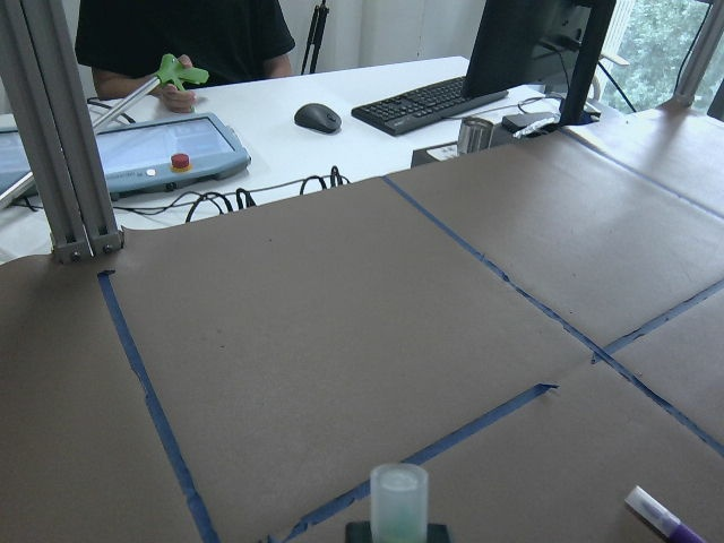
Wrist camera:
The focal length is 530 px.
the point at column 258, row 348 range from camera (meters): 0.498
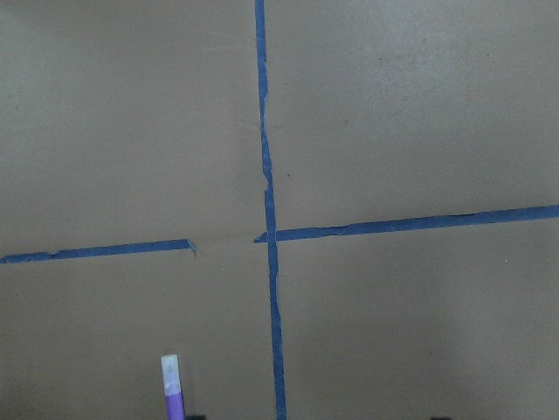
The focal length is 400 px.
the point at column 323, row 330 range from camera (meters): 0.367
